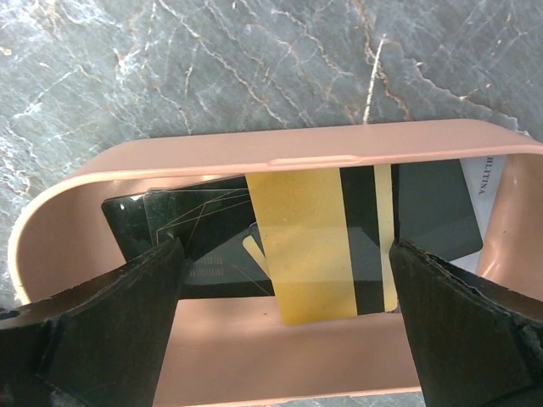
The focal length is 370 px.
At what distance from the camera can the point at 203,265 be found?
6.17 inches

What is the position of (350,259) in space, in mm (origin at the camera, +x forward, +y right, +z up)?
(154, 34, -24)

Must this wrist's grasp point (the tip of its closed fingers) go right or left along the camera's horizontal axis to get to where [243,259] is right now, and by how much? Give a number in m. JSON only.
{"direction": "left", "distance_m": 0.018}

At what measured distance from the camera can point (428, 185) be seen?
0.141m

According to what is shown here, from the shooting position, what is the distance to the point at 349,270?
0.512ft

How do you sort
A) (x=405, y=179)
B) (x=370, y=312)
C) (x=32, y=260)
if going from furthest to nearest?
(x=370, y=312) > (x=405, y=179) > (x=32, y=260)

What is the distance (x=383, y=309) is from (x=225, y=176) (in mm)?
94

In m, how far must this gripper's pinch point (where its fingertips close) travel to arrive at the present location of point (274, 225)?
0.010

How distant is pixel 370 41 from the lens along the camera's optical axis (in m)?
0.127

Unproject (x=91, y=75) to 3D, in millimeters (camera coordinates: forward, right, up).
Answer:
(132, -63, 45)

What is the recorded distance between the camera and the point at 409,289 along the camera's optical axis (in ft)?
0.409

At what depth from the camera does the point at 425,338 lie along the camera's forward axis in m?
0.109

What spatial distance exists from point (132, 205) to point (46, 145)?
0.129 feet

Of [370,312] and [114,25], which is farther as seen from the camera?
[370,312]

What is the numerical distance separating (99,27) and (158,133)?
39 millimetres

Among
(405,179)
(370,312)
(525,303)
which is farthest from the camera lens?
(370,312)

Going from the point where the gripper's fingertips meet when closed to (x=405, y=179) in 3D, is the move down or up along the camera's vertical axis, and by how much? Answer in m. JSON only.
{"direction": "up", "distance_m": 0.027}

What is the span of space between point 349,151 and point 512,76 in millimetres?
79

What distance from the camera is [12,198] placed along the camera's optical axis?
153 millimetres

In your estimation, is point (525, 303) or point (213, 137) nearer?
point (525, 303)

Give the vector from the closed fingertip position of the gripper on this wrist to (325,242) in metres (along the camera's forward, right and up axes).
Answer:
(0.001, 0.016, 0.001)

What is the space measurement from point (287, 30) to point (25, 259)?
4.40 inches

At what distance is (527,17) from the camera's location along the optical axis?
0.404 ft

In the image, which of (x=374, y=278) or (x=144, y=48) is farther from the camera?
(x=374, y=278)

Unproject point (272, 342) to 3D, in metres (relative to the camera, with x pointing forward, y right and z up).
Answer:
(0.169, 0.001, -0.064)

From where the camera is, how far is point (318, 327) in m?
0.172

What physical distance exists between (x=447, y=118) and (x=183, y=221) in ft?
0.365
